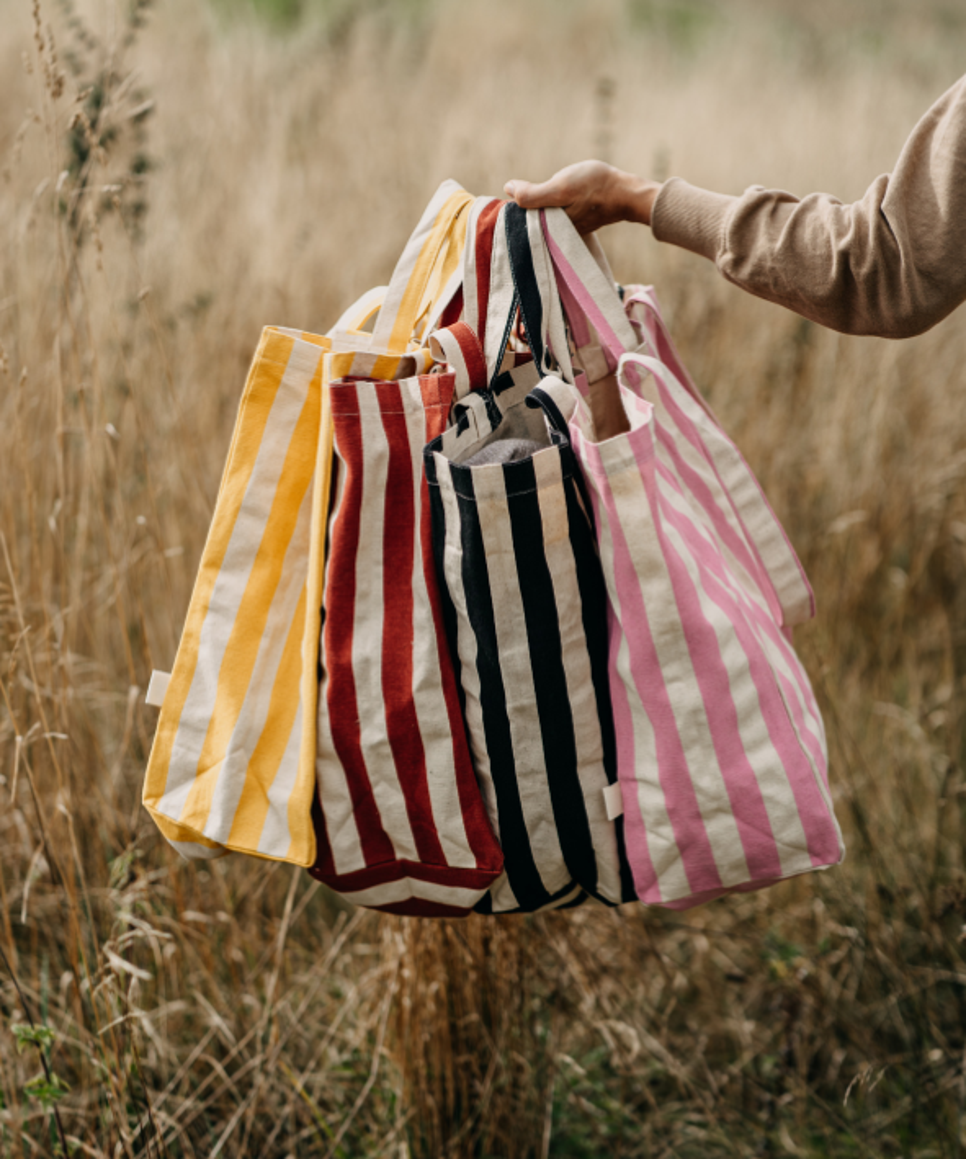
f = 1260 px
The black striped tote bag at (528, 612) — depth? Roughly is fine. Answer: 101 cm.
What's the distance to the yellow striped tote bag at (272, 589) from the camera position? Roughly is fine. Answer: 108 cm.
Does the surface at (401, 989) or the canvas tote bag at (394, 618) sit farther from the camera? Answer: The surface at (401, 989).
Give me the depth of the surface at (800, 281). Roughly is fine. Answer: 105 cm.
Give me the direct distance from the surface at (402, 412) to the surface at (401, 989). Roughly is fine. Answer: 73 cm.
